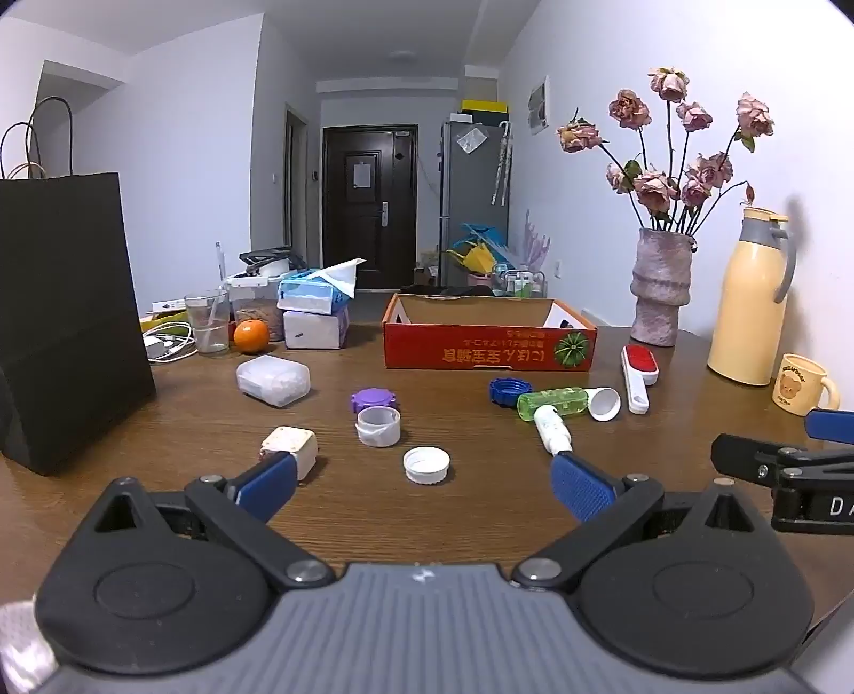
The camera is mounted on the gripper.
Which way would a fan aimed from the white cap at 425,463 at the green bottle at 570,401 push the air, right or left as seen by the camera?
right

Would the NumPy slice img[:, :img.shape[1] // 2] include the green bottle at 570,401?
no

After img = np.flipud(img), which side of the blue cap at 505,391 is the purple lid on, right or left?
left

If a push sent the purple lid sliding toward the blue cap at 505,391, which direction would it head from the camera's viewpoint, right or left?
right

